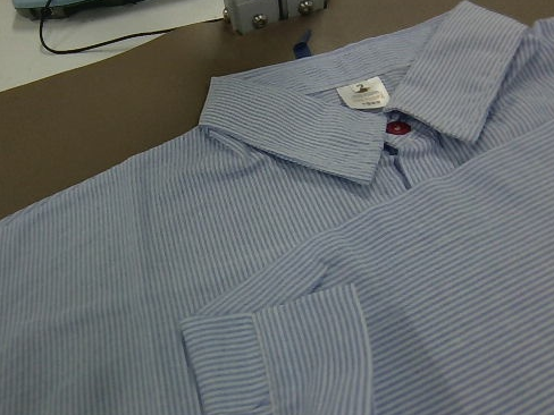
Would a 40mm slot accommodate the small white label at column 367, row 94 widthwise?
yes
